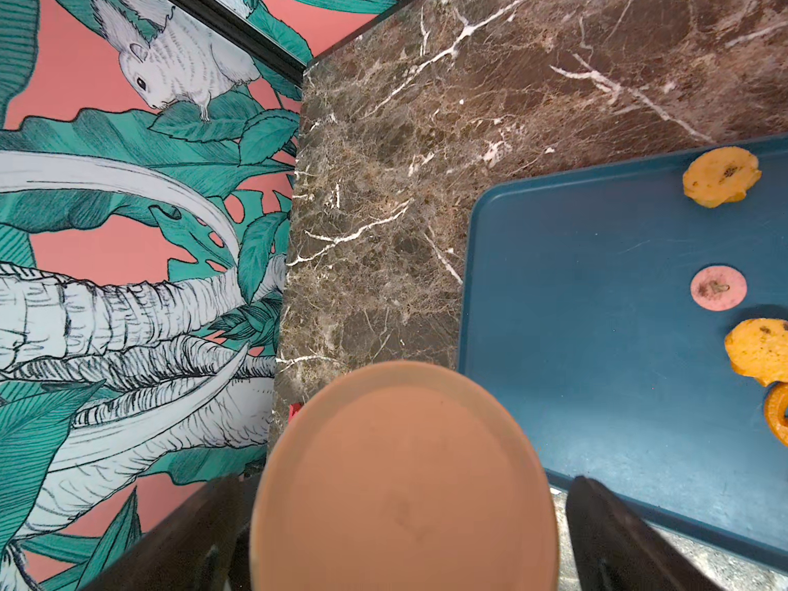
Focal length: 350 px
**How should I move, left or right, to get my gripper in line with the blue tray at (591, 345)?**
right

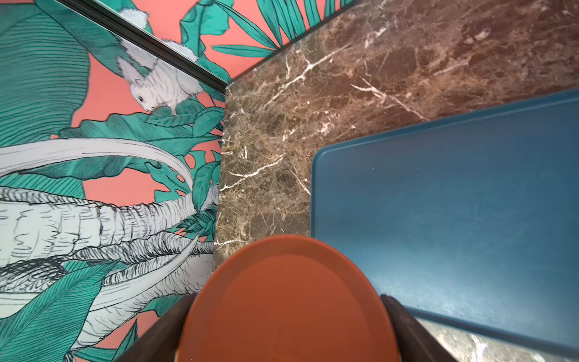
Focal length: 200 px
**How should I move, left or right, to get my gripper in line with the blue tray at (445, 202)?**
right

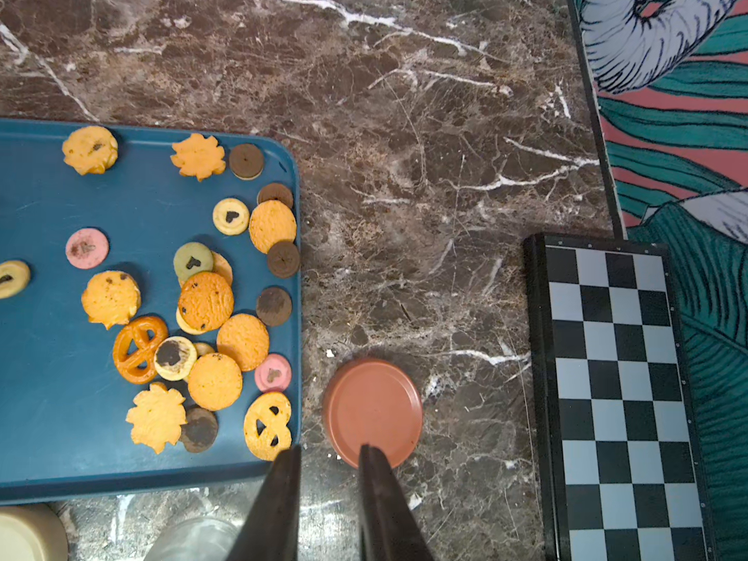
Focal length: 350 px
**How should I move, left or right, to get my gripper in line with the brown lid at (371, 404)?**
right

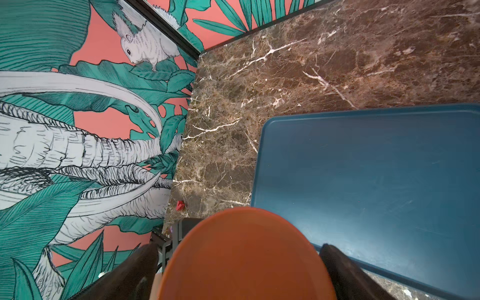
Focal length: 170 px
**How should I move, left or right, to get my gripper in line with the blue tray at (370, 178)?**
right

